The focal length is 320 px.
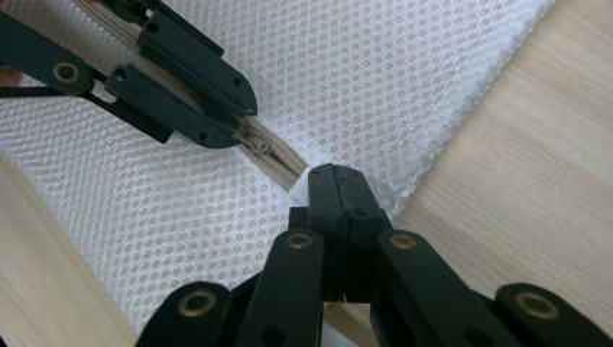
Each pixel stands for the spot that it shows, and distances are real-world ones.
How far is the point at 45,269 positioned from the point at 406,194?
151mm

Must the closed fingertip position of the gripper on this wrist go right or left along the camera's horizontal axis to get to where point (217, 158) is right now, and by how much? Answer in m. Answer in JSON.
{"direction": "left", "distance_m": 0.044}

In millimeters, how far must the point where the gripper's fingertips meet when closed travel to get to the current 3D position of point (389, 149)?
26

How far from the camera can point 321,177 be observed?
0.090m

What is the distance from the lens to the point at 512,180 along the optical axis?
0.104 m

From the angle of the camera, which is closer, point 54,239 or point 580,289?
point 580,289

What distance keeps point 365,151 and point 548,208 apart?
61 mm

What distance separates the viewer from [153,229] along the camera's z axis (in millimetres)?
125

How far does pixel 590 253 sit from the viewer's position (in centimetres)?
9.5

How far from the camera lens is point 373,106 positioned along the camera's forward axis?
0.117 m

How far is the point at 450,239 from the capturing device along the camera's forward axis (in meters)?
0.104

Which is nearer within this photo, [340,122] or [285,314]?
[285,314]

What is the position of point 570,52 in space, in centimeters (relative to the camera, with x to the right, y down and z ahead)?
(9.2, -4.2, 10.8)

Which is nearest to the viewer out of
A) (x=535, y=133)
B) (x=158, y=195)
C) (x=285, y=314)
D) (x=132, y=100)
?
(x=285, y=314)

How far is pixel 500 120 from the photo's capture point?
0.355ft

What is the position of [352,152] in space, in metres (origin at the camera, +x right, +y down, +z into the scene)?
(0.016, -0.007, 0.111)

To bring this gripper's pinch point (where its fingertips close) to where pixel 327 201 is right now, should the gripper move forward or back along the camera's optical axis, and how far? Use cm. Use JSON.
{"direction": "back", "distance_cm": 3.4}

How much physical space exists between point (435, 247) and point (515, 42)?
7.9 centimetres

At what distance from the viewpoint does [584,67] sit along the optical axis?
10.7cm

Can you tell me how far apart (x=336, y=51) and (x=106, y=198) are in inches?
4.47

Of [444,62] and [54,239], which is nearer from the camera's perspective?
[444,62]

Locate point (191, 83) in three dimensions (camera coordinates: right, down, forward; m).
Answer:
(-0.036, -0.028, 0.099)

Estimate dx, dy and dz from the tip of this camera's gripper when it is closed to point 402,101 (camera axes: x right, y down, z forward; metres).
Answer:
(0.027, -0.033, 0.003)

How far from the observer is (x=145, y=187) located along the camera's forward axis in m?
0.129

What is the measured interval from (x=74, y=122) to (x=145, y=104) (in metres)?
0.084

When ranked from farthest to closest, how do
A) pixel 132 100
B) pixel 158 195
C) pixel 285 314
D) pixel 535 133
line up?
pixel 158 195 → pixel 535 133 → pixel 132 100 → pixel 285 314

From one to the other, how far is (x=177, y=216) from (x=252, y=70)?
0.219 feet
